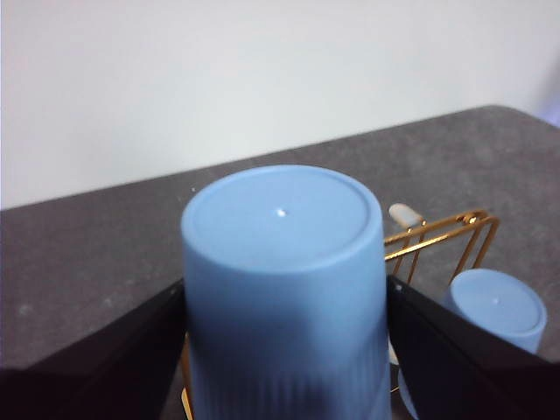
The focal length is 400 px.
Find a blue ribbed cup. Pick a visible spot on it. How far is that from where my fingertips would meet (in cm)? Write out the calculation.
Where the fingertips would meet: at (286, 290), depth ≈ 13.3 cm
Blue ribbed cup: at (283, 241), depth ≈ 9.5 cm
Ahead = object depth - fingertip depth = 9.5 - 13.3 = -3.8 cm
Right of the fingertips ≈ -0.1 cm
Down from the fingertips ≈ -2.0 cm
Distance = √(ahead² + right² + down²) = √((-3.8)² + (-0.1)² + (-2.0)²) = 4.3 cm
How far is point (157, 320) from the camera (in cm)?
10.4
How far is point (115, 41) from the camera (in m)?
0.493
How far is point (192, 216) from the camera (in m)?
0.103
